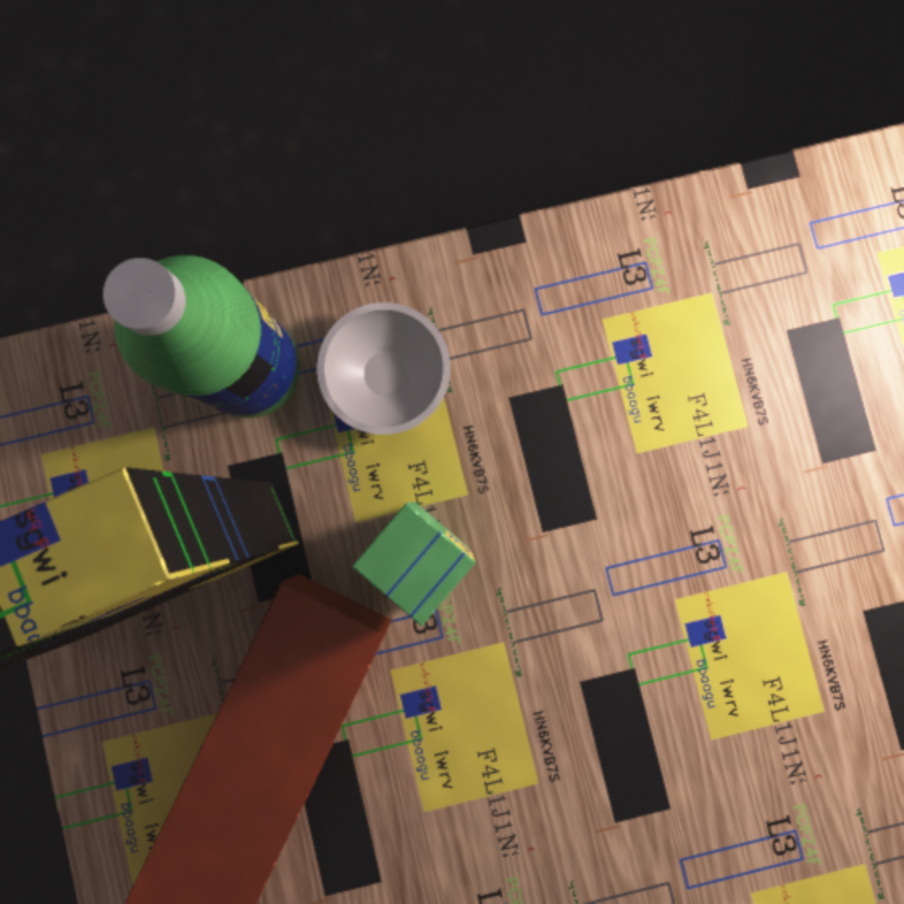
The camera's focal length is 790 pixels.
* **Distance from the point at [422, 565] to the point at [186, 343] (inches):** 6 inches
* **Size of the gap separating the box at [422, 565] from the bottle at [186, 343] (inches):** 4 inches
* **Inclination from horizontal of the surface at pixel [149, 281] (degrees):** 0 degrees
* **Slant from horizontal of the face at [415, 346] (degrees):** 40 degrees
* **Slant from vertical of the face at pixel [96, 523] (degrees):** 90 degrees
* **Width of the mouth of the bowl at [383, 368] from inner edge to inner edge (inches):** 3 inches
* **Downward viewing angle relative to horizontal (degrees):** 86 degrees
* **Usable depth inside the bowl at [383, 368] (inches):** 1 inch
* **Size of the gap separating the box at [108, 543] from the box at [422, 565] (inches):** 2 inches
